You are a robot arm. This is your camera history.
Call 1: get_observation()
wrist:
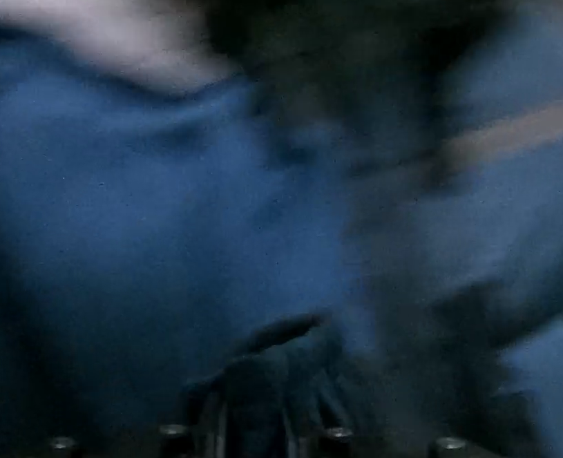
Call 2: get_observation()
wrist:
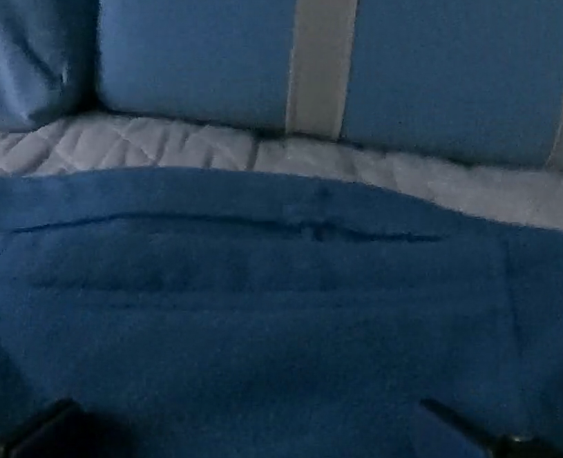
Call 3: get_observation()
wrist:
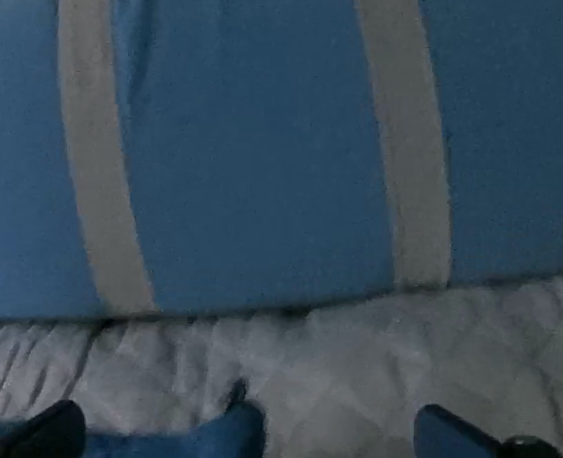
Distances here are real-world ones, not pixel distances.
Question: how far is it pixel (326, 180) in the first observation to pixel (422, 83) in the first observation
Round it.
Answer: 0.26 m.

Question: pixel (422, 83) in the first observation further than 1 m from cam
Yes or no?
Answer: No.

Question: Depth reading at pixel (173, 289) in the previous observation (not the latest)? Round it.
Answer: 0.14 m.

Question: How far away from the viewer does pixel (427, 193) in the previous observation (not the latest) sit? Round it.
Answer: 0.34 m.

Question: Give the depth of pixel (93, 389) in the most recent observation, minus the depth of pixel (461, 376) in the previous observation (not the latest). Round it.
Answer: 0.19 m.

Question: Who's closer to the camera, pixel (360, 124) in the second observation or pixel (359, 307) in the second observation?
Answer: Pixel (359, 307) in the second observation.

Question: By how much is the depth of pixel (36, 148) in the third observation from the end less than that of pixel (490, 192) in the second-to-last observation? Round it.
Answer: 0.13 m.

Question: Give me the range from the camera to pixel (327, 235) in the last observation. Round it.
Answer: 0.34 m.

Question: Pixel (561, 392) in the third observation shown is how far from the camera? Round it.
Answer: 0.25 m.

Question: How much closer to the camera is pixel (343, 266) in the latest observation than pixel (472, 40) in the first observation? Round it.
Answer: 0.22 m.

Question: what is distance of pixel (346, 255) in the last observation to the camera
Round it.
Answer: 0.35 m.

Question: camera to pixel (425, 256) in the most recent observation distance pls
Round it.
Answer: 0.34 m.

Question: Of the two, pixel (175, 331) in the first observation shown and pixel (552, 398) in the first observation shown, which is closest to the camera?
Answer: Pixel (175, 331) in the first observation shown.

